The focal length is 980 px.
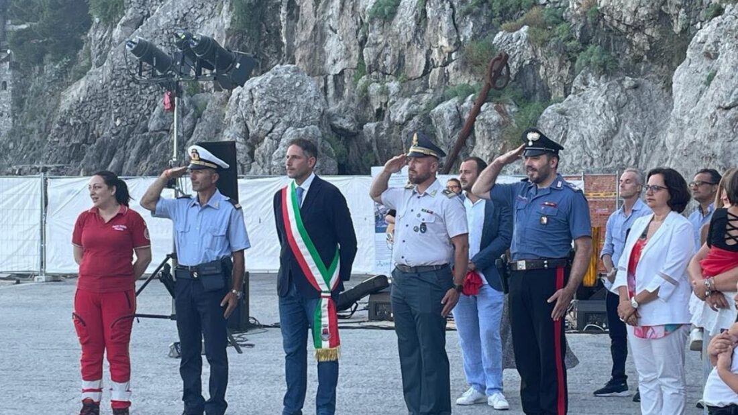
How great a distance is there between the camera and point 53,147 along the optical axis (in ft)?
140

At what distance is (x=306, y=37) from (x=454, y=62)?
6875mm

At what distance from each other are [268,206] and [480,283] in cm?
1129

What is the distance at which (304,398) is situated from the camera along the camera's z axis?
6953mm

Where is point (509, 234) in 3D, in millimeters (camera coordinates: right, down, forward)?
(1116, 213, 7801)

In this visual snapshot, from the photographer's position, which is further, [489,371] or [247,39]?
[247,39]

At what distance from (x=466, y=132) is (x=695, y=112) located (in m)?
4.85

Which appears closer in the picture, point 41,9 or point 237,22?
point 237,22

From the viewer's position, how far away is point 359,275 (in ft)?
59.7

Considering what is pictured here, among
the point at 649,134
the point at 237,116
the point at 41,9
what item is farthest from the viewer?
the point at 41,9

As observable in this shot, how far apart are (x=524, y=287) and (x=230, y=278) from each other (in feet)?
6.87

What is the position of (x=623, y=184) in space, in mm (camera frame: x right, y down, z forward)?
(2065, -185, 7969)

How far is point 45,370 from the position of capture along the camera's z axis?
9.38 m

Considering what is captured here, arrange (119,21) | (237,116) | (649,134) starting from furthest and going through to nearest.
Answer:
(119,21)
(237,116)
(649,134)

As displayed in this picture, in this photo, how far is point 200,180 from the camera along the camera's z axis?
23.4 feet

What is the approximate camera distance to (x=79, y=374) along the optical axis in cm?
912

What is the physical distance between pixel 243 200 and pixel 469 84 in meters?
9.43

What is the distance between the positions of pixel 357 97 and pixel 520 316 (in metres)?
22.5

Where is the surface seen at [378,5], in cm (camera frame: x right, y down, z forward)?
(28, -582, 2831)

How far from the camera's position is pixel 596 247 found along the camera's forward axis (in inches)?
460

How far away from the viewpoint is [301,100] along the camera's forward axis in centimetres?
2588

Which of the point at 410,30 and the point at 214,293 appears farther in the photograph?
the point at 410,30

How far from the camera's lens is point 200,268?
6902 mm
